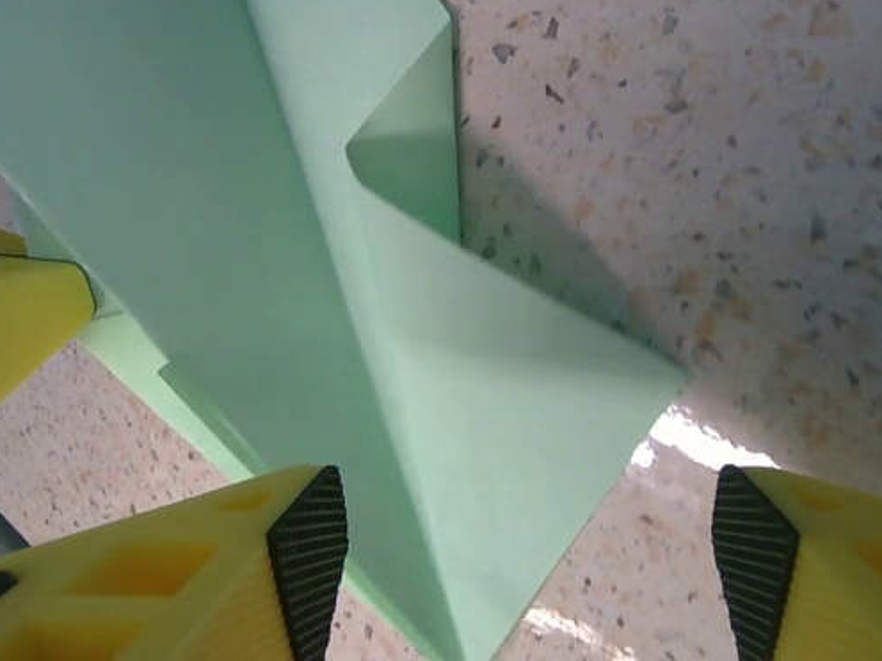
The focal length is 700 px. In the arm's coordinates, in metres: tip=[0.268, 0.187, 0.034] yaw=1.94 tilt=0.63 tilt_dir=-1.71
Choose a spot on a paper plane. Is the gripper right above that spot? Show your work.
Paper plane: at (304, 253)
Going straight down, the gripper lands at: (619, 426)
Error right in the picture ≈ -0.072 m
Error up in the picture ≈ 0.022 m
Picture right, in the arm's axes = (cos(yaw), sin(yaw)) = (cos(1.94), sin(1.94)) = (-0.361, 0.933)
Picture up, in the arm's axes = (-sin(yaw), cos(yaw)) = (-0.933, -0.361)
Move = error right · picture right + error up · picture up = -0.072 · (-0.361, 0.933) + 0.022 · (-0.933, -0.361) = (0.005, -0.075) m
Goal = tip + move = (0.268, 0.187) + (0.005, -0.075) = (0.273, 0.112) m
Length of the move = √(0.005² + (-0.075)²) = 0.075 m
Lined up (within 0.02 m)? 0.075 ≥ 0.02, so no
